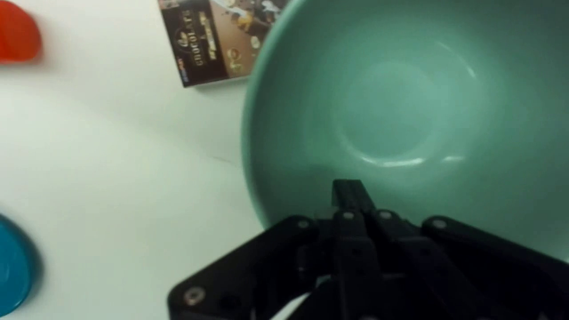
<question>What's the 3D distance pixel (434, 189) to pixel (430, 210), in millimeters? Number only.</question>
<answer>15</answer>
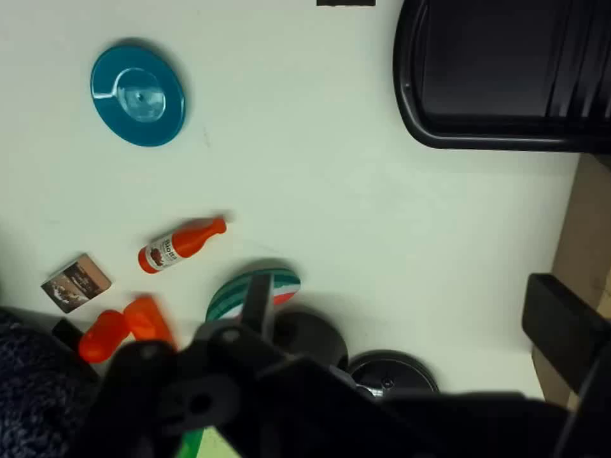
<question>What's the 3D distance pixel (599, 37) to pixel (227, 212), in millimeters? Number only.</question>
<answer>373</answer>
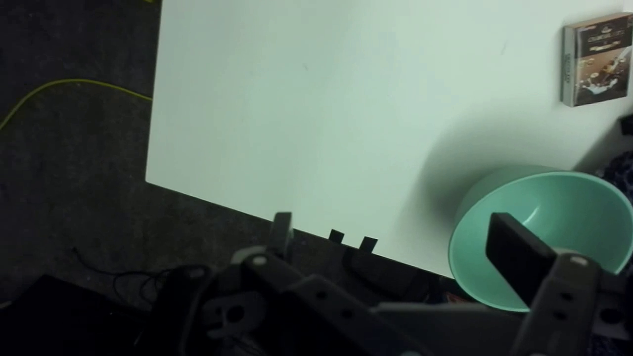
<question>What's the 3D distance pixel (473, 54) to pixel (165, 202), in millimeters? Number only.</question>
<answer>1427</answer>
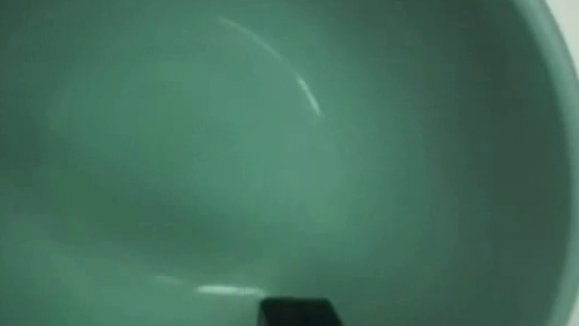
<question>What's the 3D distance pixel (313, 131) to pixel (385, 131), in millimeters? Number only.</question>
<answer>20</answer>
